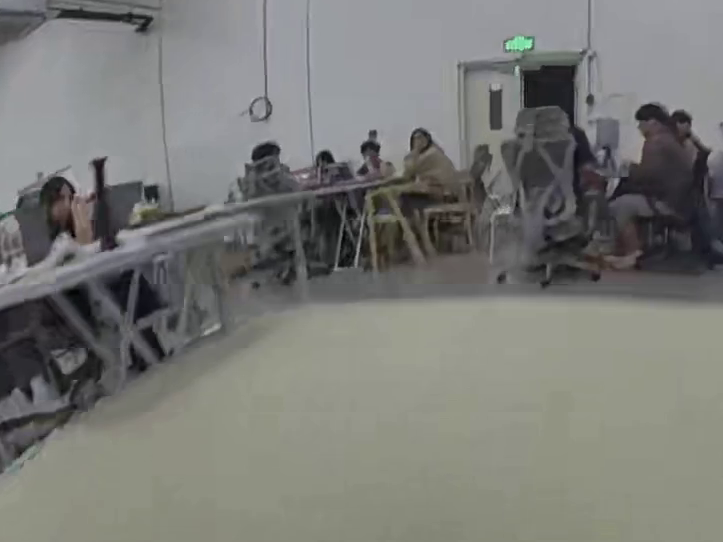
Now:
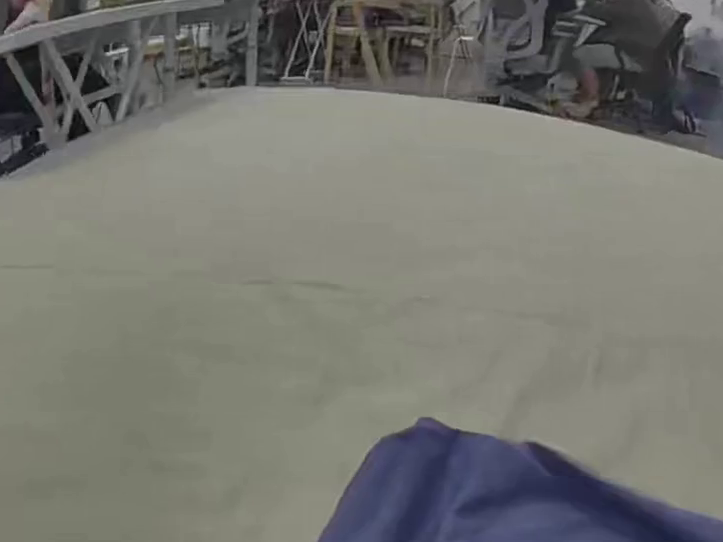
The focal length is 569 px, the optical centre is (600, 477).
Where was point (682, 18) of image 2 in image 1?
[703, 152]
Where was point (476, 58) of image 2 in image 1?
[515, 229]
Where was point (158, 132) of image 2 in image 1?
[221, 371]
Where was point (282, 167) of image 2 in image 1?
[360, 420]
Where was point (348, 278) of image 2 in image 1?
out of view
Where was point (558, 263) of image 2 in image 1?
[686, 520]
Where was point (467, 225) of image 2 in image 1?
[577, 482]
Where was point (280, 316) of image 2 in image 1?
out of view
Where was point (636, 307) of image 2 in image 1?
out of view
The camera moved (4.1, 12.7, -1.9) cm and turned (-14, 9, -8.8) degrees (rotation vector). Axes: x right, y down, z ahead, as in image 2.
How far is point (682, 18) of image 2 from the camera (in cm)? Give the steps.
Same point in image 1: (703, 152)
Lens distortion: too large to triangulate
Depth by eye ≈ 324.8 cm
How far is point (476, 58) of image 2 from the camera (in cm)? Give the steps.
Same point in image 1: (515, 229)
Lens distortion: too large to triangulate
Depth by eye ≈ 293.2 cm
